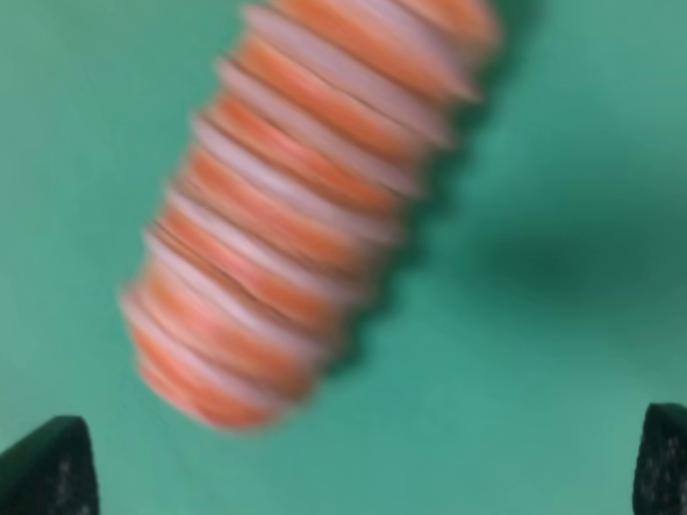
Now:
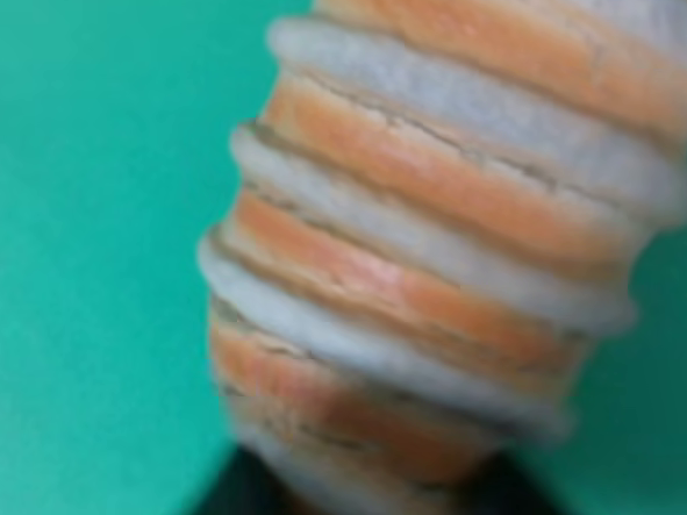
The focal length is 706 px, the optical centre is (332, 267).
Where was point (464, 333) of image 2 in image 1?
[294, 162]
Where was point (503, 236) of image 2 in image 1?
[320, 118]
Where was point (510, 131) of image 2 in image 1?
[330, 68]
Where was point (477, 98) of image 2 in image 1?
[317, 49]
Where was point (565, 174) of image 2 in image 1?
[352, 94]
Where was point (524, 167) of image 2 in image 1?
[334, 87]
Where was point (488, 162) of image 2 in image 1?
[318, 81]
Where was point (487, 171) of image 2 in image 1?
[317, 85]
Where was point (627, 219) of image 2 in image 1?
[379, 123]
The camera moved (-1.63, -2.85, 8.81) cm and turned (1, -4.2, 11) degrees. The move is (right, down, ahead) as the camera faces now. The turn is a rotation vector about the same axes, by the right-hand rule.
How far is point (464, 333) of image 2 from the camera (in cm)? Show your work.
In image 1: (294, 162)
Lens distortion: small
With the camera's turn undone = (294, 162) rotated by (-1, 4.2, -11) degrees = (327, 179)
Shift in y = 179 - 333 = -154 px
Pixels from centre = 179 - 267 = -88 px
Depth = (focal length × move down - pixels from centre × move ahead) / shift = (706 × (-2.85) - (-88) × 8.81) / (-154) = (-2012.1 - (-775.28)) / (-154) = -1236.82 / (-154) = 8.0 cm
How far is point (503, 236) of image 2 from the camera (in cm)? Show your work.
In image 1: (320, 118)
Lens distortion: small
With the camera's turn undone = (320, 118) rotated by (-1, 4.2, -11) degrees = (344, 131)
Shift in x = 344 - 503 = -159 px
Pixels from centre = 344 - 332 = 12 px
Depth = (focal length × move right - pixels from centre × move ahead) / shift = (706 × (-1.63) - 12 × 8.81) / (-159) = (-1150.78 - 105.72) / (-159) = -1256.5 / (-159) = 7.9 cm
